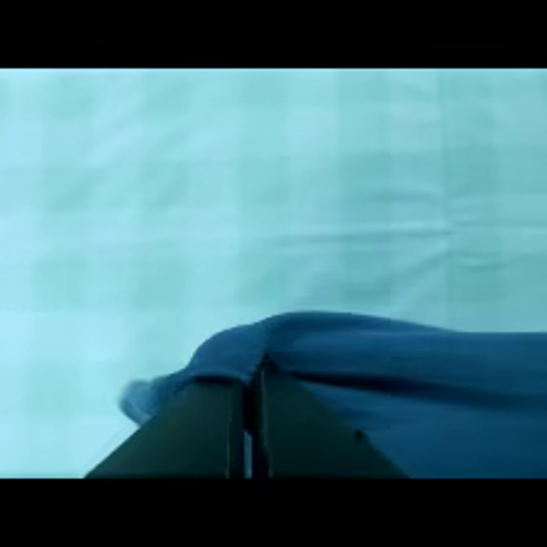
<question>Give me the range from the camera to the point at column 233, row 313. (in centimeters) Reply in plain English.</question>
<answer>Seen from the camera, the point at column 233, row 313 lies at a depth of 45.3 cm.</answer>
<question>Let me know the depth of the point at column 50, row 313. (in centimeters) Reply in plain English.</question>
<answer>From the viewpoint of this photo, the point at column 50, row 313 is 46.8 cm away.</answer>
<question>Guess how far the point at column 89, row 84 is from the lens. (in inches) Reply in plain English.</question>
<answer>Relative to the camera, the point at column 89, row 84 sits at a depth of 19.4 in.</answer>
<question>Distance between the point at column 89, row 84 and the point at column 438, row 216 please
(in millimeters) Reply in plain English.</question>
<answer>The distance from the point at column 89, row 84 to the point at column 438, row 216 is 306 mm.</answer>
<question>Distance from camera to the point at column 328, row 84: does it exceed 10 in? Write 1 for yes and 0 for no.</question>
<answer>1</answer>
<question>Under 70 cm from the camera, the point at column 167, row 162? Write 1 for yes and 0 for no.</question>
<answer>1</answer>
